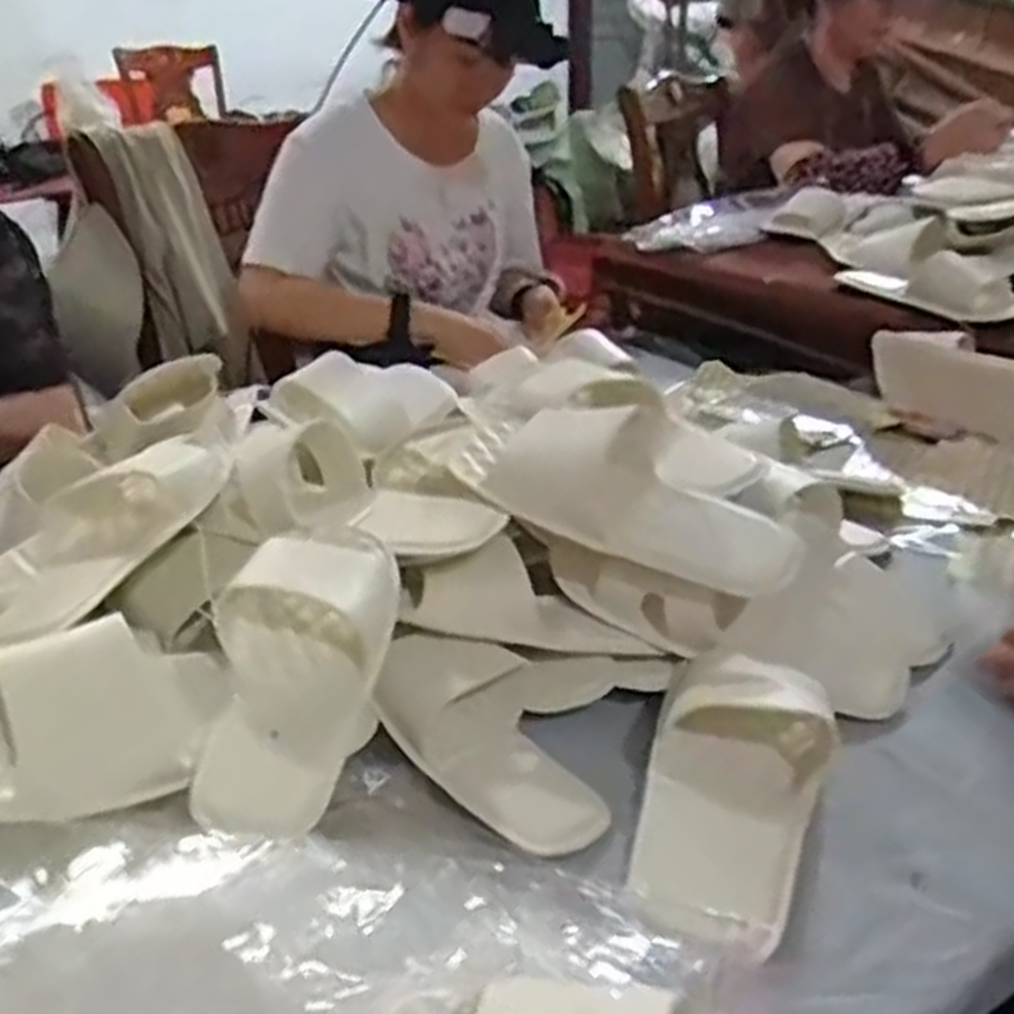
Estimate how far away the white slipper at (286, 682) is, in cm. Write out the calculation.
Edge pixels: (318, 529), (278, 838)
Real size parallel to the image plane ~ 19.0 cm
Size in pixels = sqrt((318 - 278)**2 + (838 - 529)**2) = 312 px
Focal length ~ 1040 px
Depth = focal length * real size / size in pixels = 1040 * 19.0 / 312 = 63.3 cm
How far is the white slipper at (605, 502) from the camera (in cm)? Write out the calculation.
Edge pixels: (483, 428), (801, 560)
Real size parallel to the image plane ~ 25.3 cm
Size in pixels = sqrt((801 - 483)**2 + (560 - 428)**2) = 344 px
Depth = focal length * real size / size in pixels = 1040 * 25.3 / 344 = 76.5 cm
